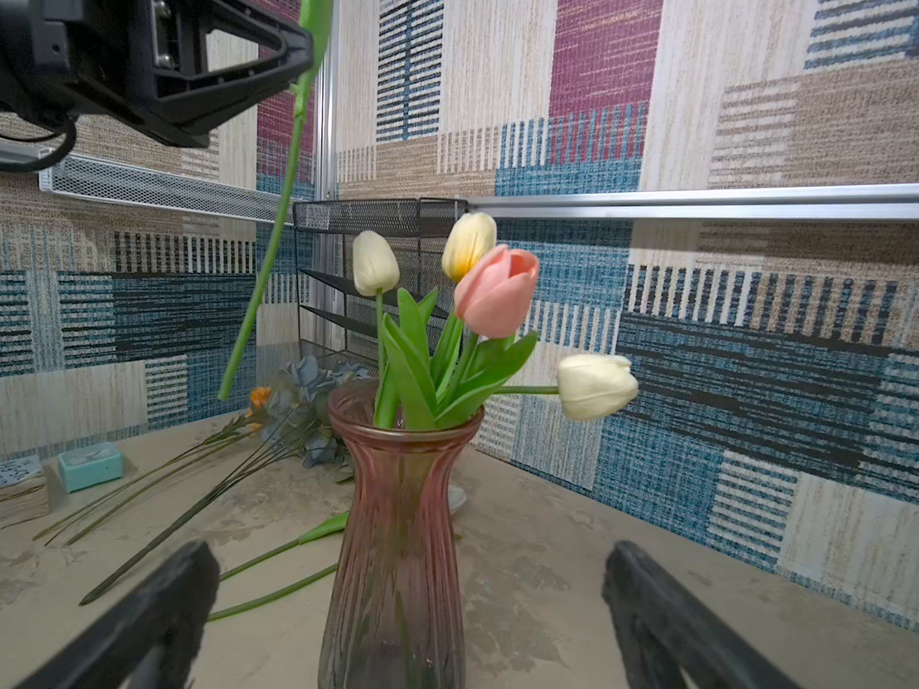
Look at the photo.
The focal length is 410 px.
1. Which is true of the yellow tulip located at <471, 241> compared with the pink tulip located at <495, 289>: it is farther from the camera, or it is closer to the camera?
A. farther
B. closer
A. farther
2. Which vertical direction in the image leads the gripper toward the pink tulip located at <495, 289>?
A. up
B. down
A. up
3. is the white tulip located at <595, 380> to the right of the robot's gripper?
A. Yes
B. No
A. Yes
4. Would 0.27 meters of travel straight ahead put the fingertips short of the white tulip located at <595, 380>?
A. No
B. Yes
A. No
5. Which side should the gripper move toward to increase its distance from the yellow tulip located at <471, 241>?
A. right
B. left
B. left
